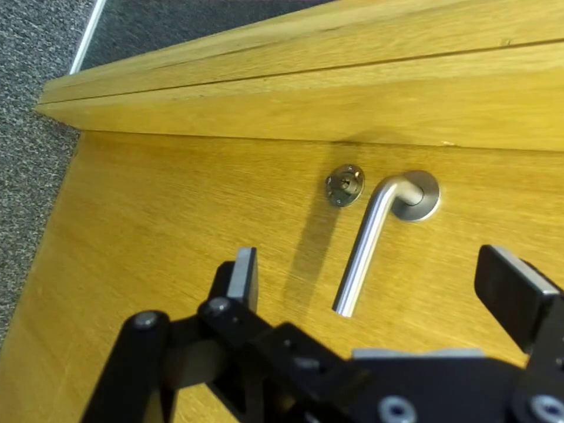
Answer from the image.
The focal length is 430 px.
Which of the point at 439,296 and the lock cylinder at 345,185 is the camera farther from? The lock cylinder at 345,185
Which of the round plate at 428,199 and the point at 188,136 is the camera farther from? The point at 188,136
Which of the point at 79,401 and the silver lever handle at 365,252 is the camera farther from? The point at 79,401
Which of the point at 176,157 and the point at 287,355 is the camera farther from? The point at 176,157
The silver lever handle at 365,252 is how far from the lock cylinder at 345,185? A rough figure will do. Approximately 4 inches
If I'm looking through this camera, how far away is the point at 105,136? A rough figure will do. Approximately 40 inches
